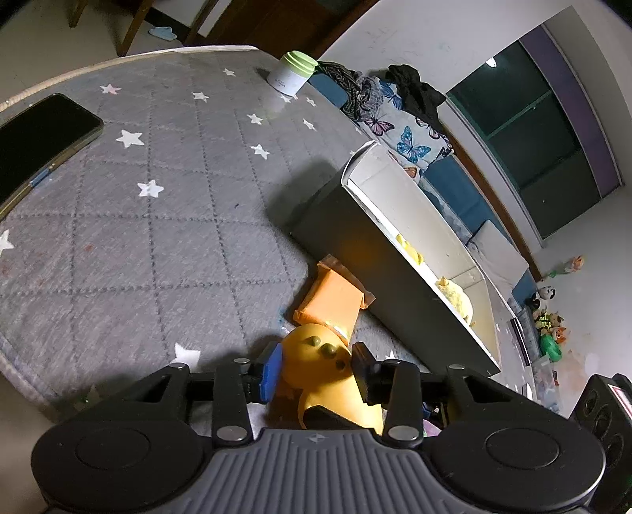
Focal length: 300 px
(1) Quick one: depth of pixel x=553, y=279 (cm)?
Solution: 222.6 cm
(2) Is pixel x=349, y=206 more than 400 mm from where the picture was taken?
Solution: no
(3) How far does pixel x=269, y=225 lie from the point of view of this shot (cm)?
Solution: 25.1 cm
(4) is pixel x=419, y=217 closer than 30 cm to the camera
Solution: no
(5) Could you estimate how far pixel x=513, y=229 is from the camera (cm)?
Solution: 228.6 cm
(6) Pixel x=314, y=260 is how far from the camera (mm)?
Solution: 268 mm
